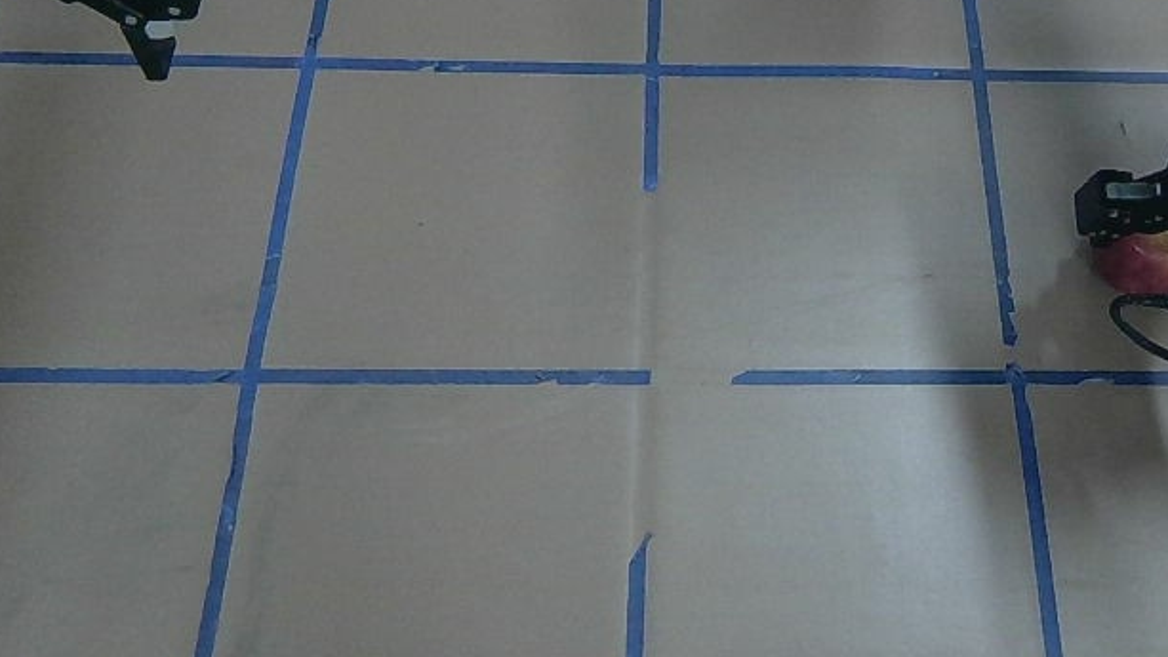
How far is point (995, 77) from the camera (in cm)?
98.5
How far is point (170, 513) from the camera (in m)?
0.799
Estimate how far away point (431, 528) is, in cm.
80.0
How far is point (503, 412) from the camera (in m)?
0.836
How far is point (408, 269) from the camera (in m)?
0.884
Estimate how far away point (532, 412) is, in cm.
83.9
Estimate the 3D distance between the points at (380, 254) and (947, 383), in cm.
38.7
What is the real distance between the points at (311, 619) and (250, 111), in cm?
36.2
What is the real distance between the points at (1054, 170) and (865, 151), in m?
0.135
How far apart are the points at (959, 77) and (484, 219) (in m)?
0.360
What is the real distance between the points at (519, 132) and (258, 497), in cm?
29.6
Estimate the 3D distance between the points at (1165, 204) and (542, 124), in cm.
42.9
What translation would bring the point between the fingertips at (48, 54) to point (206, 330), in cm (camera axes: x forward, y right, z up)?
30.9, -6.2, -14.9
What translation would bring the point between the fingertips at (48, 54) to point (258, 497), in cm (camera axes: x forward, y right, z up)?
25.5, -0.9, -24.4
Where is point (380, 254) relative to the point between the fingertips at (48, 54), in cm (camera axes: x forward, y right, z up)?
34.5, 3.9, -10.2
